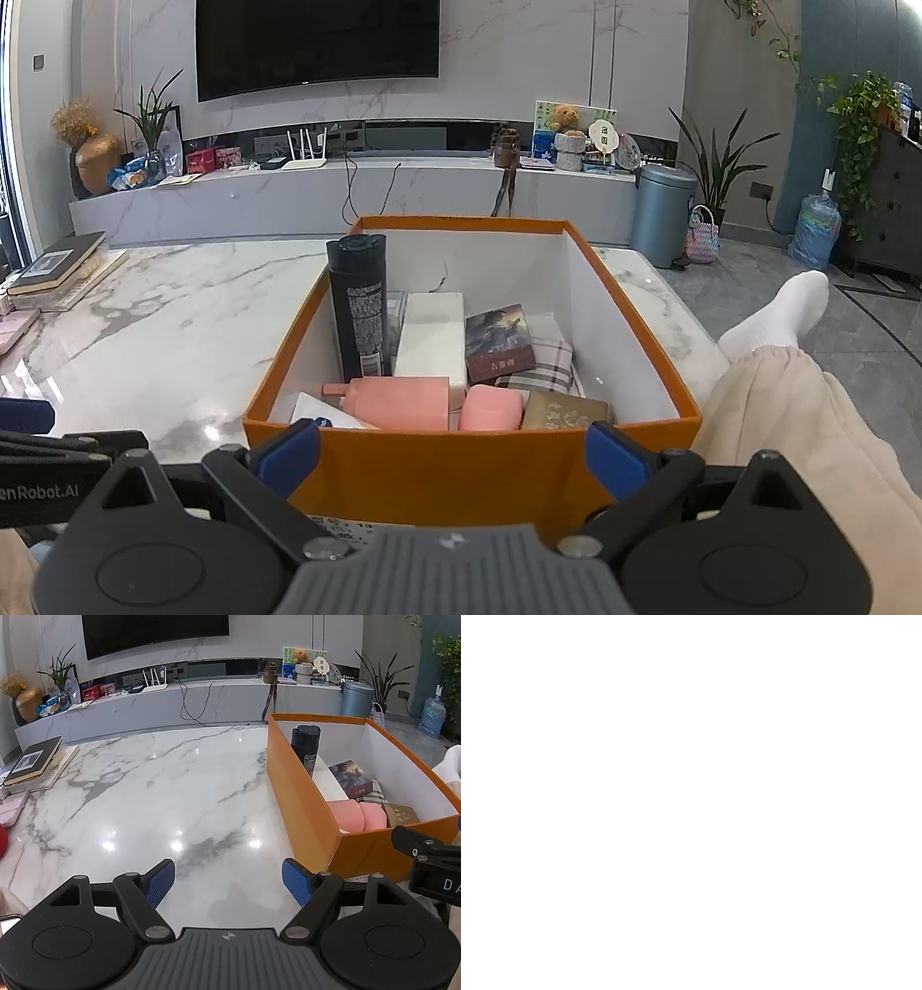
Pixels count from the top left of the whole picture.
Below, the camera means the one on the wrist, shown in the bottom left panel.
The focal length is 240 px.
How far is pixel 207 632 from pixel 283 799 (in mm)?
1735

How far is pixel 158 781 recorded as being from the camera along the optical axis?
45.3 centimetres

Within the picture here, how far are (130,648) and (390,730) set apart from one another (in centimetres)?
240.9

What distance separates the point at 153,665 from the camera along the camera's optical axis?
1.678 metres

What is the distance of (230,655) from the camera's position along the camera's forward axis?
65.63 inches

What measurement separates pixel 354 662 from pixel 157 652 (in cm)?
171.6

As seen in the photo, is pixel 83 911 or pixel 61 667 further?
pixel 61 667

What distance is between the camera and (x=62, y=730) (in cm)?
172.0

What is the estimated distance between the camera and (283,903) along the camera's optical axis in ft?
0.822

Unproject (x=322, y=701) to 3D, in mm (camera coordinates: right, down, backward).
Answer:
(739, -812, -1685)

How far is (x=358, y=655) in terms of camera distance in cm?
157.2

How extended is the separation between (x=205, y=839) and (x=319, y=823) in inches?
6.74

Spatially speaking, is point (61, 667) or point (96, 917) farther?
point (61, 667)

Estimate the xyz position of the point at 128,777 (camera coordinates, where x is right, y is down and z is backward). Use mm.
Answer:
(-216, -54, -471)

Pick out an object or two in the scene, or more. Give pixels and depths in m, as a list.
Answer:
- polished marble table (138, 797): 0.413 m

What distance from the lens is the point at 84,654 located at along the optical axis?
4.895 feet

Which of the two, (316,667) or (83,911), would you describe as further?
(316,667)

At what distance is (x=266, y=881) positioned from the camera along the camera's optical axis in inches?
10.82
